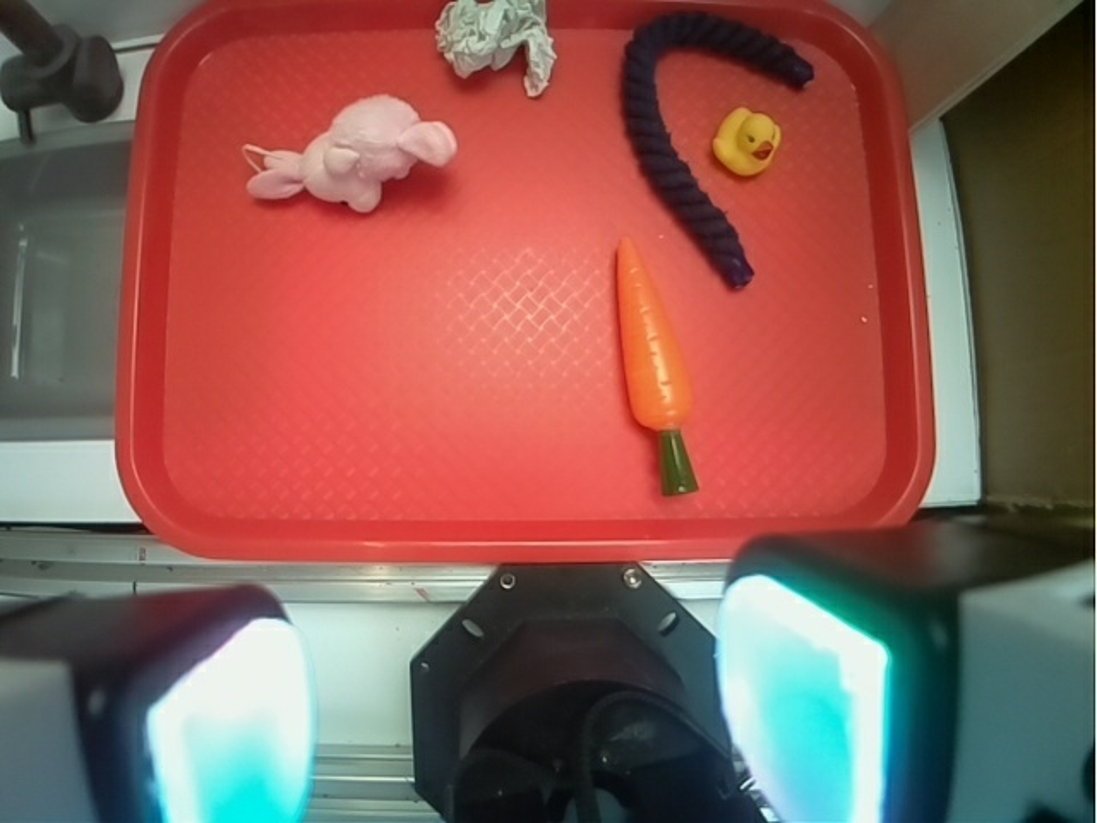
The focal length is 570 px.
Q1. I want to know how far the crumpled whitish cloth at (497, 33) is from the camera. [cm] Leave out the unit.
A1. 27.1

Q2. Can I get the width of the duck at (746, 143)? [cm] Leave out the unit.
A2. 3.2

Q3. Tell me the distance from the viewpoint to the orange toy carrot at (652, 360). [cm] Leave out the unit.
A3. 26.9

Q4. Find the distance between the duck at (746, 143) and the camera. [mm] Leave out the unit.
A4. 278

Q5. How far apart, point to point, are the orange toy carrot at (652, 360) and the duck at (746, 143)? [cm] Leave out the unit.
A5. 12.3

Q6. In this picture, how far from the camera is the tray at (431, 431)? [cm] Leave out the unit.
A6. 28.6

